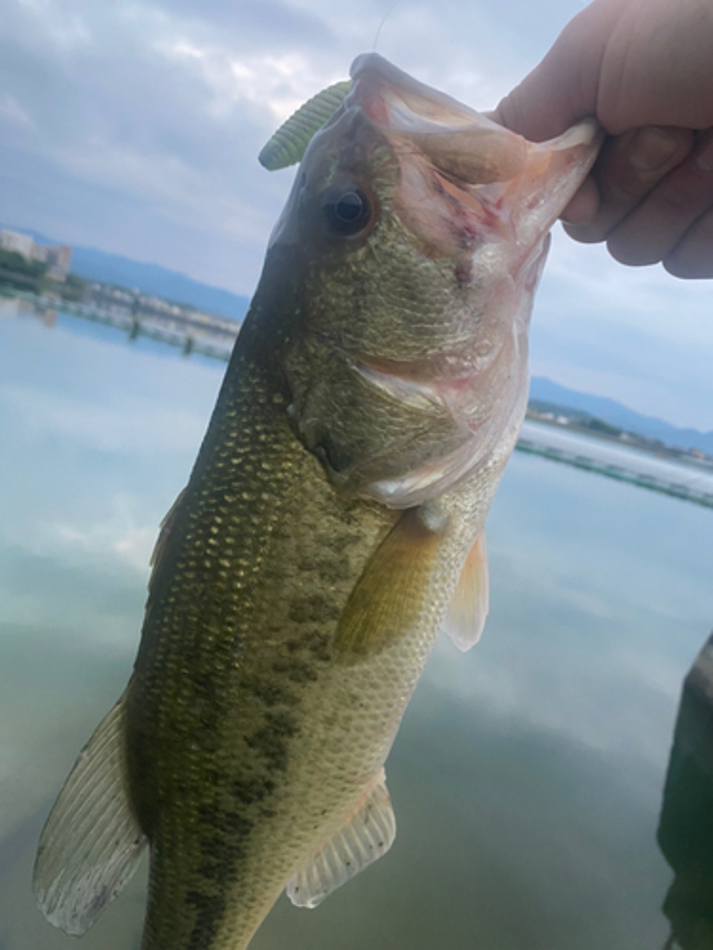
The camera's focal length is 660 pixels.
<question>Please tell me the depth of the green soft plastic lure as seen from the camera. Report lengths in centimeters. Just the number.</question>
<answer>17.8</answer>
